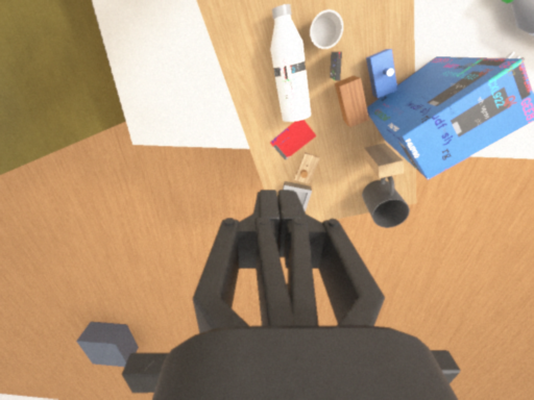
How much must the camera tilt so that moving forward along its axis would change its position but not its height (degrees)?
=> 58
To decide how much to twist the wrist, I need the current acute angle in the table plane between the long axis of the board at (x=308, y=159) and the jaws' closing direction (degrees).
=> 75
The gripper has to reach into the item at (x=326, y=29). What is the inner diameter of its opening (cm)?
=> 4.6
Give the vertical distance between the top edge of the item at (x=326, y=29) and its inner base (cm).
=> 3.7
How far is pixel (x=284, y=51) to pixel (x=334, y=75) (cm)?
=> 9.2
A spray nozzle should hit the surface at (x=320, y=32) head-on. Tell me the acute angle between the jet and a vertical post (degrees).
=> 0
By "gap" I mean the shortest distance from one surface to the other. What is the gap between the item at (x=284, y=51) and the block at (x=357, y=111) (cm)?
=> 5.1
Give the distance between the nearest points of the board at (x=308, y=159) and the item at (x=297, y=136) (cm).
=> 1.2
